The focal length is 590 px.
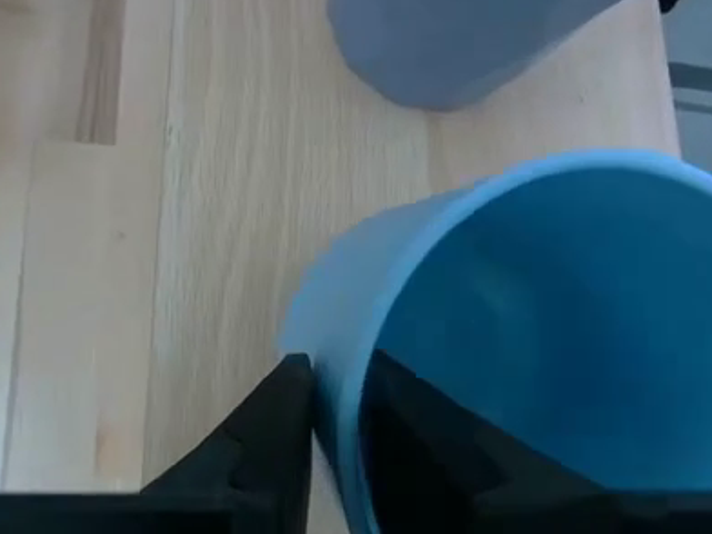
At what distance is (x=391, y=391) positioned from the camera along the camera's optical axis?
0.289ft

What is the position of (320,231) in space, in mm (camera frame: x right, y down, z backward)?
(-12, -11, -192)

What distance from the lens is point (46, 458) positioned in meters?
0.275

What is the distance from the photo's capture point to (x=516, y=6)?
0.514ft

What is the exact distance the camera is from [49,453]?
27.6cm

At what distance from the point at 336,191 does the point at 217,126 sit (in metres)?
0.045

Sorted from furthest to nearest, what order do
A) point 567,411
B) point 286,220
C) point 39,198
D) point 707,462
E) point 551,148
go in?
point 39,198, point 551,148, point 286,220, point 567,411, point 707,462

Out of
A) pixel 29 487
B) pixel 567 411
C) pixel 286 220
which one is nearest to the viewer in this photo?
pixel 567 411

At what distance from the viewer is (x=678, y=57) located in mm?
1541

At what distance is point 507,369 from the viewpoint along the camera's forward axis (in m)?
0.167

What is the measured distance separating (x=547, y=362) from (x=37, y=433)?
0.246 m

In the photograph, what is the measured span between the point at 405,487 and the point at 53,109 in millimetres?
320

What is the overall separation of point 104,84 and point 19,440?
0.668 feet

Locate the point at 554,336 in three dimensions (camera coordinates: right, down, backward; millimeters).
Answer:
(51, 18, -161)

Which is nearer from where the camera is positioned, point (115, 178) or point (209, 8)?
point (209, 8)

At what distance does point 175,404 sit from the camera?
16.5cm

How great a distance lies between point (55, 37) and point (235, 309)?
252 millimetres

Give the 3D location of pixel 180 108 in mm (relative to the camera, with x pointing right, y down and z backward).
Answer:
(-57, -52, -186)

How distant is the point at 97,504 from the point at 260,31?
0.640 feet

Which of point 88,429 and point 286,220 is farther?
point 88,429

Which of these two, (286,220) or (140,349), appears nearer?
(286,220)

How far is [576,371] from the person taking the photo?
15.8 centimetres

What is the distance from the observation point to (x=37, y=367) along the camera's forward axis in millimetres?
283
